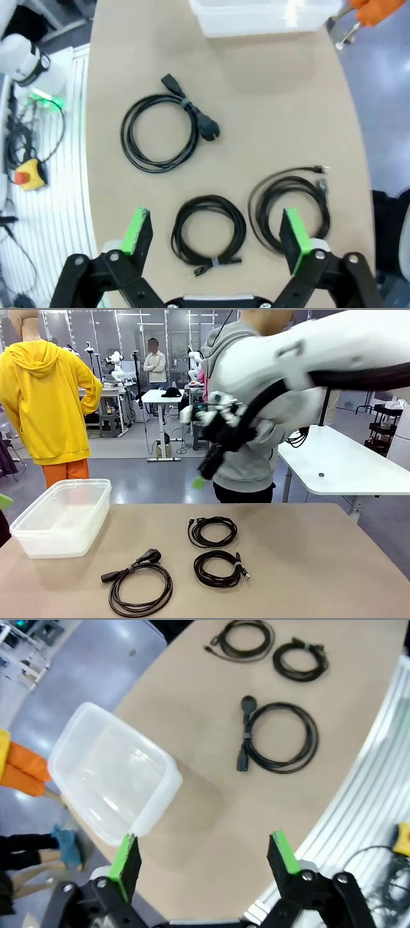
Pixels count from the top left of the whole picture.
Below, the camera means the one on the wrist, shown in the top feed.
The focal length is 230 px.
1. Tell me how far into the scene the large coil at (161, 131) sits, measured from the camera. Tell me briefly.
447 mm, roughly.
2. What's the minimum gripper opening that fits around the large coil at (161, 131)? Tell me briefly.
Around 163 mm, I'd say.
